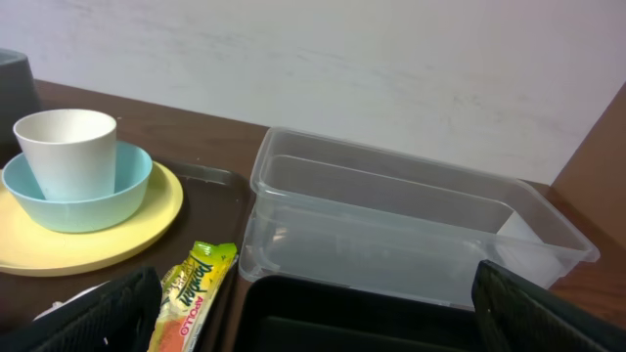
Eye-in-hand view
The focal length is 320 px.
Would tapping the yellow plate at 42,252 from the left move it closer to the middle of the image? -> Yes.
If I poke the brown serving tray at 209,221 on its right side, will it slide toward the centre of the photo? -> No.
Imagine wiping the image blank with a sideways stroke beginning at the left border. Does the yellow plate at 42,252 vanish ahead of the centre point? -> Yes.
